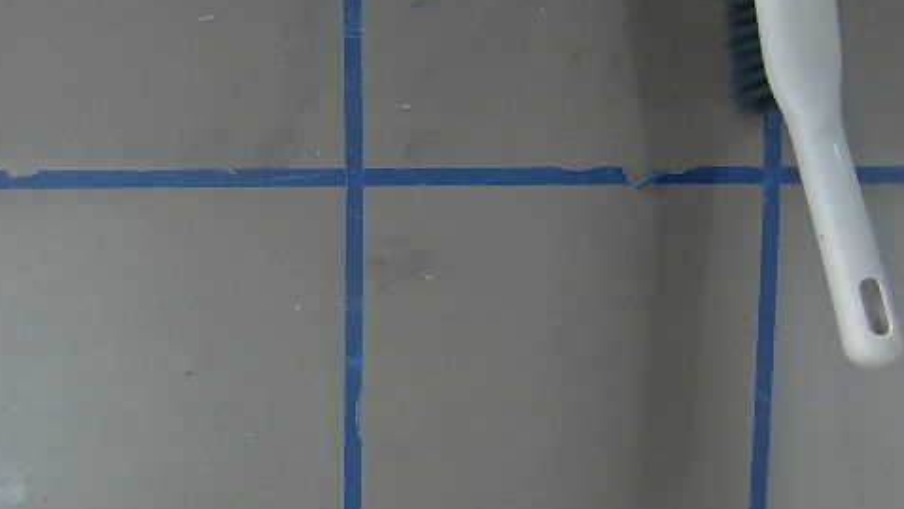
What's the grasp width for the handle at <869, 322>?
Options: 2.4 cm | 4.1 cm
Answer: 2.4 cm
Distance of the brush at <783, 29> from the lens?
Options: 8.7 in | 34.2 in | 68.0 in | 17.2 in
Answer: 17.2 in
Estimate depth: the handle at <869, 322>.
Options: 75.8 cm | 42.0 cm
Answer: 42.0 cm
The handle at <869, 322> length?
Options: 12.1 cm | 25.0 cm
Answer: 12.1 cm
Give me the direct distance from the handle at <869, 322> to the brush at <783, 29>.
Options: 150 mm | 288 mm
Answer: 150 mm
